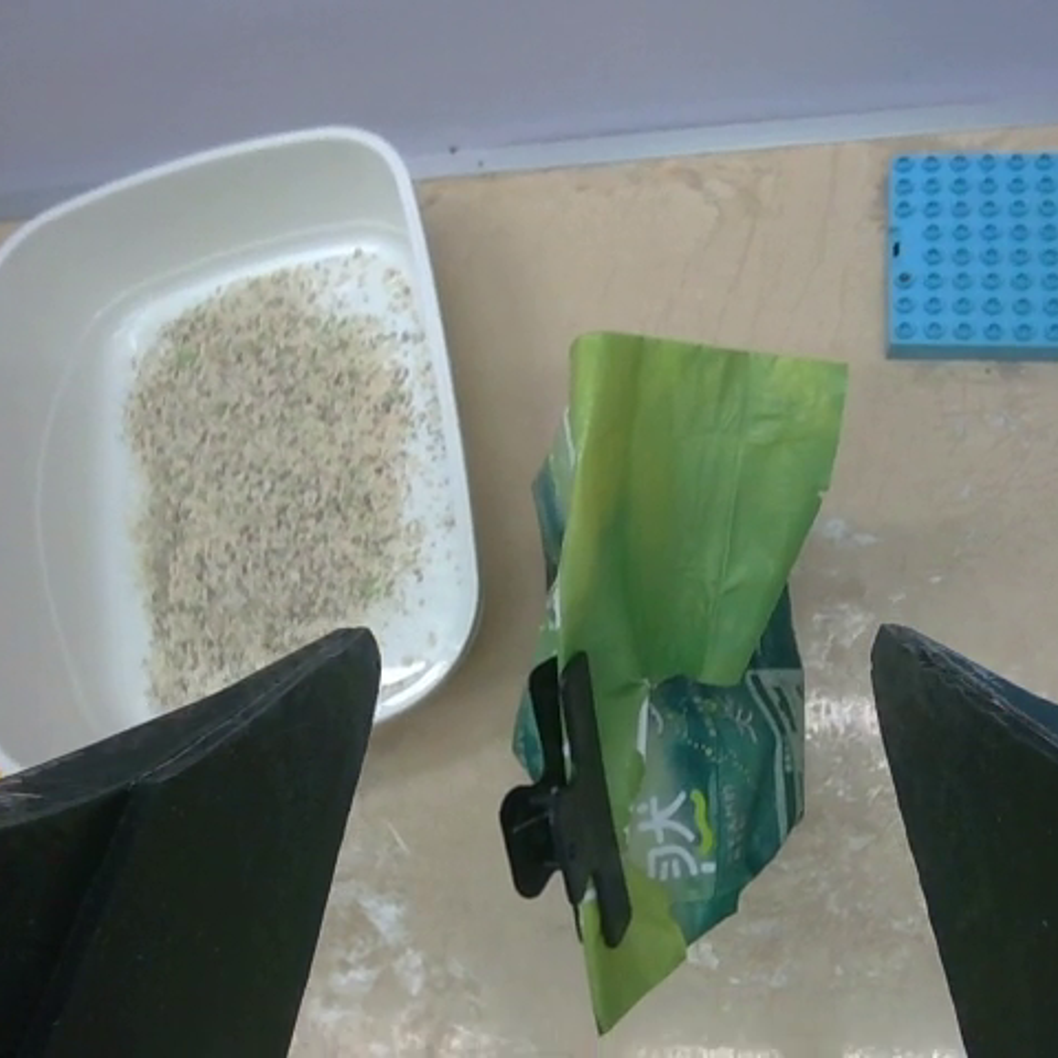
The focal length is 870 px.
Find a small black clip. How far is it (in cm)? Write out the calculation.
Position in the image: (558, 825)
Opposite edges: (532, 672), (573, 907)
Apparent size = sqrt((573 - 532)**2 + (907 - 672)**2) = 239 px
Actual size ~ 7.7 cm
Depth = focal length * actual size / apparent size = 870 * 7.7 / 239 = 28.0 cm
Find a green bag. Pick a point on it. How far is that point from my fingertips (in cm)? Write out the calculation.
Where the fingertips would meet: pixel (619, 646), depth ~ 14.9 cm
Green bag: pixel (686, 472), depth ~ 31.1 cm
Ahead = object depth - fingertip depth = 31.1 - 14.9 = 16.2 cm
Right of the fingertips ~ 2.2 cm
Down from the fingertips ~ -4.3 cm
Distance = sqrt(ahead**2 + right**2 + down**2) = sqrt(16.2**2 + 2.2**2 + (-4.3)**2) = 16.9 cm
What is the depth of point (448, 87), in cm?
55.5
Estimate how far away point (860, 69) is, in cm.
53.8
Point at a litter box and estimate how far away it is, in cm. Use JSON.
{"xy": [89, 281], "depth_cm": 55.4}
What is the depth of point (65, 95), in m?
0.563
